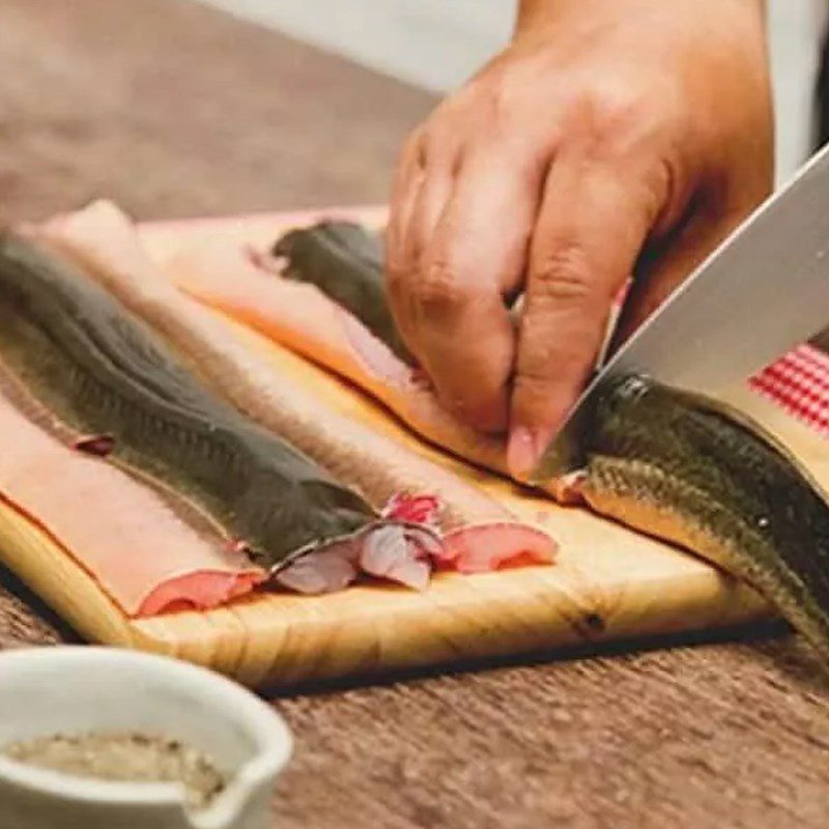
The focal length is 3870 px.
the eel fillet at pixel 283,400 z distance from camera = 109 cm.
